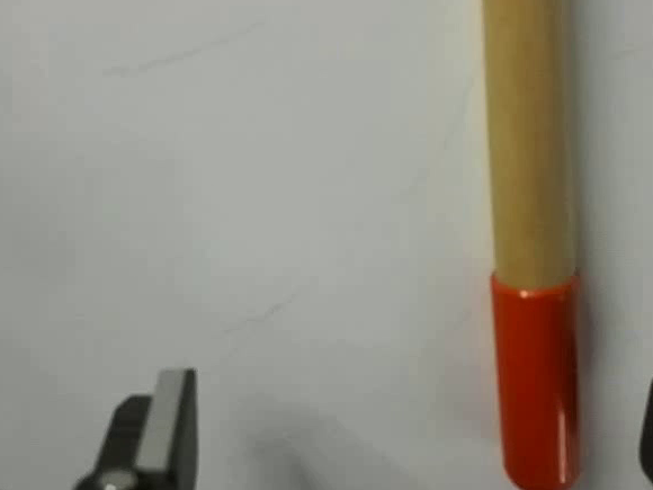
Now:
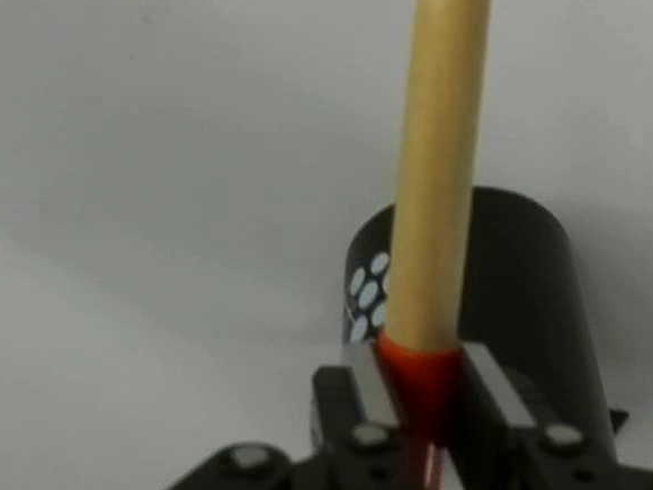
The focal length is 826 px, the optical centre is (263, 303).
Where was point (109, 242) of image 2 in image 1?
out of view
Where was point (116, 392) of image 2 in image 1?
out of view
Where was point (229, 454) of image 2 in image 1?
on the gripper
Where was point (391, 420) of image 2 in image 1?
on the gripper
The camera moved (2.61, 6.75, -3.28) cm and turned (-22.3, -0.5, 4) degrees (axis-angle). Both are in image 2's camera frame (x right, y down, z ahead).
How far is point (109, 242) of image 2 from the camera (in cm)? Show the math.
Match in image 1: out of view, so can't triangulate
Depth by eye: about 32.1 cm
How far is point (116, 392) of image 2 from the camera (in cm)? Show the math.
Match in image 1: out of view, so can't triangulate
Depth by eye: about 40.4 cm
